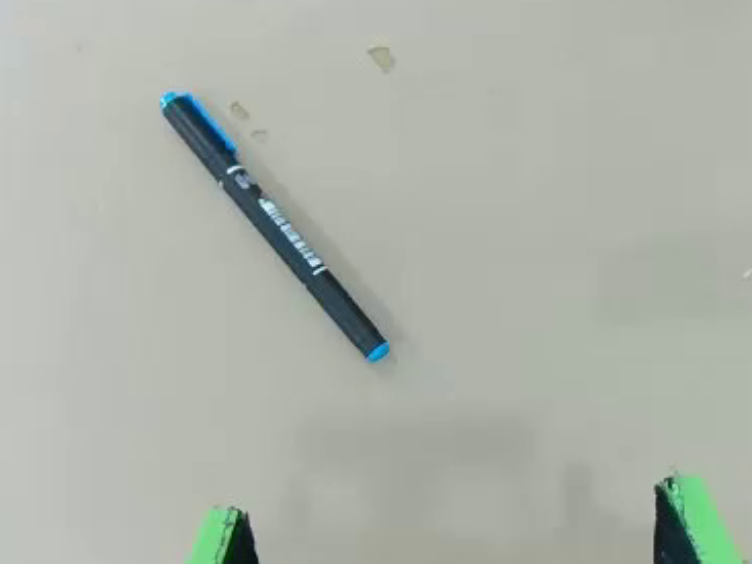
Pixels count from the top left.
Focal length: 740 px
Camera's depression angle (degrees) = 75
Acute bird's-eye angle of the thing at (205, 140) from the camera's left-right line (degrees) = 50
